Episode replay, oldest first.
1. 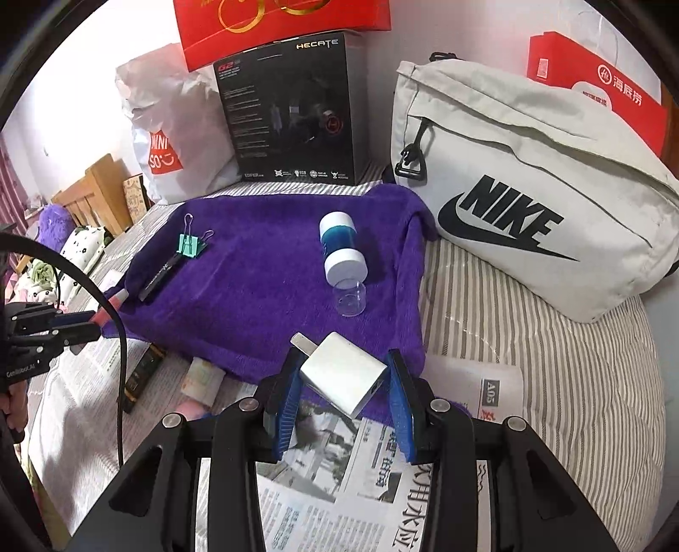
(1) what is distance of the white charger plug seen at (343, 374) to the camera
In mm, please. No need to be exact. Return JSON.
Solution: {"answer_mm": 100}
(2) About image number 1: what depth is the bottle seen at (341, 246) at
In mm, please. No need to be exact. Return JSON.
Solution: {"answer_mm": 223}
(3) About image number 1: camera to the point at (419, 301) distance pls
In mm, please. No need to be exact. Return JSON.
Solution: {"answer_mm": 227}
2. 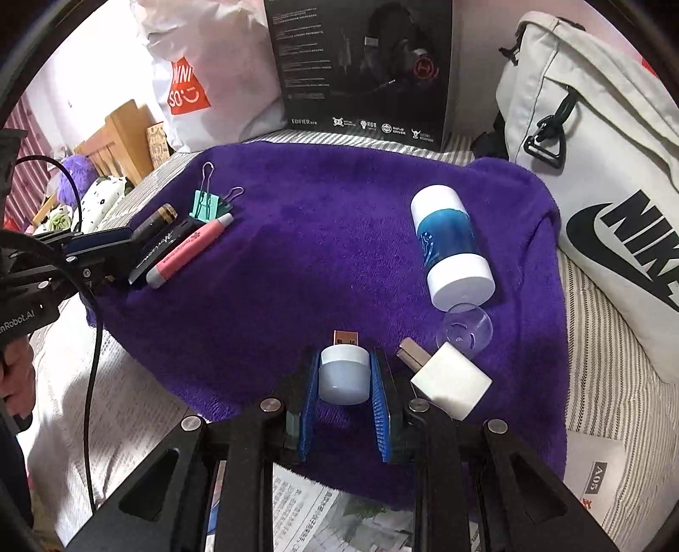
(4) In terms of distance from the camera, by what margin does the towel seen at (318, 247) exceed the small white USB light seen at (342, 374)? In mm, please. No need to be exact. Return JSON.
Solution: {"answer_mm": 72}
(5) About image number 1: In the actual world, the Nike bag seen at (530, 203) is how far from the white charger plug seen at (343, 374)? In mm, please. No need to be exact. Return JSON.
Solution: {"answer_mm": 201}
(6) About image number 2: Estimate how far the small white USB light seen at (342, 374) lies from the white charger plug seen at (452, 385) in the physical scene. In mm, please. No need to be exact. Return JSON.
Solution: {"answer_mm": 46}
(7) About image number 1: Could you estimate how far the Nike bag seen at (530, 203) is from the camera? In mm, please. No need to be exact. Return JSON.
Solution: {"answer_mm": 171}
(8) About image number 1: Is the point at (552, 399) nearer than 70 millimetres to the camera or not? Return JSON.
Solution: {"answer": false}
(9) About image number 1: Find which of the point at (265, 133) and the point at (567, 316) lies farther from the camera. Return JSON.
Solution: {"answer": "point at (265, 133)"}
